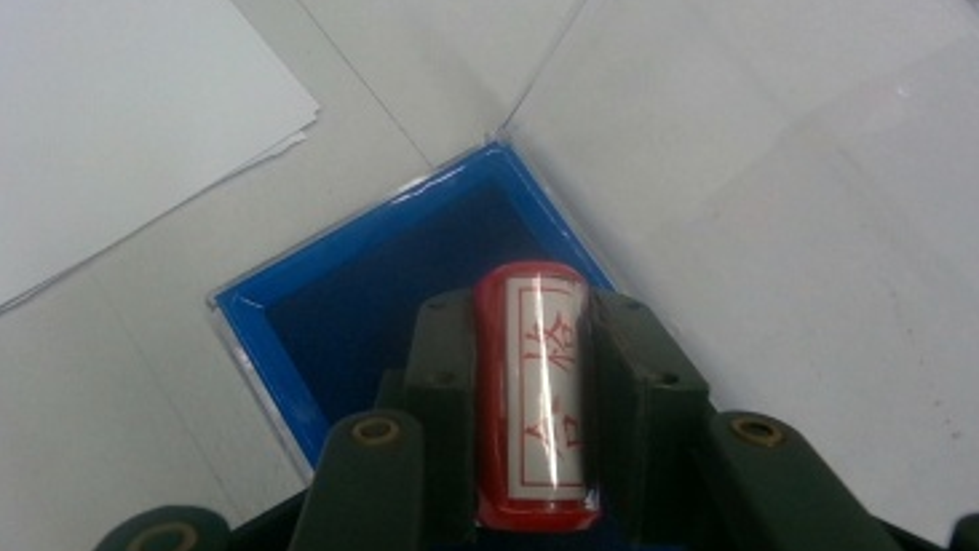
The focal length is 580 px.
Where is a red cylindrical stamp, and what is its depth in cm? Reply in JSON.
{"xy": [530, 295], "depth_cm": 9.3}
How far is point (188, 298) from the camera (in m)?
0.15
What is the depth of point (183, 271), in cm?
15.2
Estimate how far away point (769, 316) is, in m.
0.16
